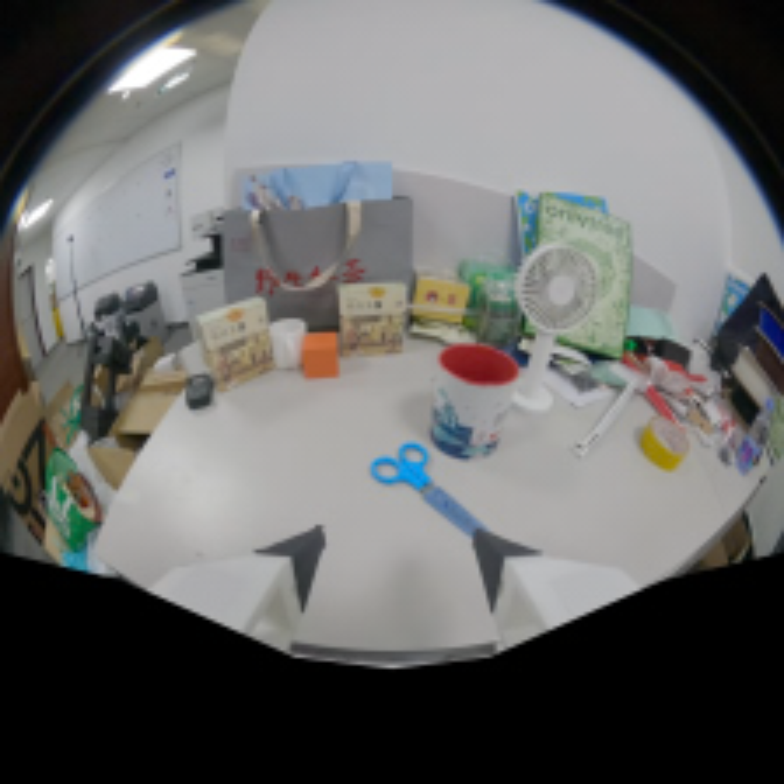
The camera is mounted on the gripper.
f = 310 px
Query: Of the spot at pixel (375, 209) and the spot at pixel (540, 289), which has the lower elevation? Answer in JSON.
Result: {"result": "spot at pixel (540, 289)"}
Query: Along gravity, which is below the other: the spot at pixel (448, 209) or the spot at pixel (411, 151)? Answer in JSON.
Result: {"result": "spot at pixel (448, 209)"}
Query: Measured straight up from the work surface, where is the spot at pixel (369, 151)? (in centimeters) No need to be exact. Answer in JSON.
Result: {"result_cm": 35}
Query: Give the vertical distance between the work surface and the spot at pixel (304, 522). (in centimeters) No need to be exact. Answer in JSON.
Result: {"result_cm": 0}
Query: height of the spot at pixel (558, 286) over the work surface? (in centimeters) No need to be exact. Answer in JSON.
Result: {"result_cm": 16}
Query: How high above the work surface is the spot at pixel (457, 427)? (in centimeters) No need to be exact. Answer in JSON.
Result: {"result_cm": 4}
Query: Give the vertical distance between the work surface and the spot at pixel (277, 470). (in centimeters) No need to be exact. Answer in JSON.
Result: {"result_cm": 0}
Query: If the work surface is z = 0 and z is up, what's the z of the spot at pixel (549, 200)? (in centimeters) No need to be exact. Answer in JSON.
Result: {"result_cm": 28}
